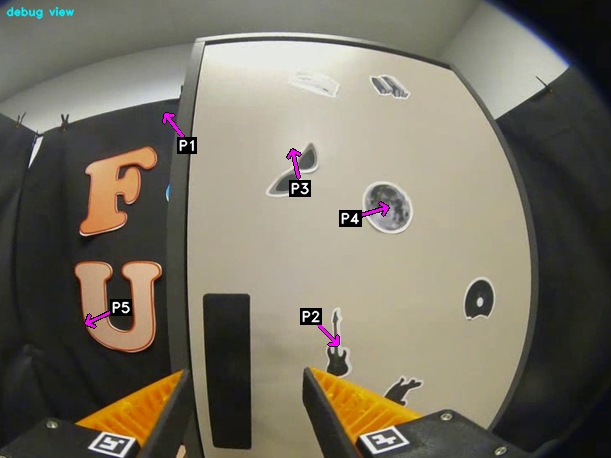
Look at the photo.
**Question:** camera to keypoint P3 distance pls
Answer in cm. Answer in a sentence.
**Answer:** Relative to the camera, keypoint P3 sits at a depth of 23.1 cm.

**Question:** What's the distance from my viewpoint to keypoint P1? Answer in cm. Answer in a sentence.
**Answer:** The depth of keypoint P1 is 72.5 cm.

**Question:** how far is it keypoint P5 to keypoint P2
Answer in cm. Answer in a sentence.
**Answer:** Between keypoint P5 and keypoint P2, the distance is 68.7 cm.

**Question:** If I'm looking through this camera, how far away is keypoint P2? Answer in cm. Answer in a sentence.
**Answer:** The estimated depth of keypoint P2 from the camera is 19.7 cm.

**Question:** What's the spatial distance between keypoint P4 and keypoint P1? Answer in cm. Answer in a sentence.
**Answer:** The estimated distance from keypoint P1 to keypoint P4 is 81.3 cm.

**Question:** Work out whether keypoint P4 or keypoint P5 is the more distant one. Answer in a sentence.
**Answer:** Of the pair keypoint P4 and keypoint P5, the one farther out is keypoint P5.

